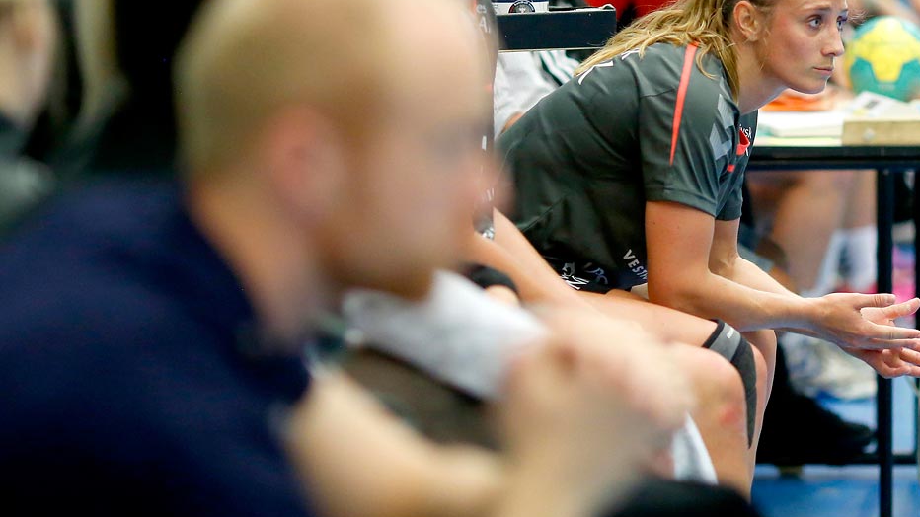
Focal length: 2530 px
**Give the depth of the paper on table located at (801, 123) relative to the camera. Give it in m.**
4.77 m from the camera.

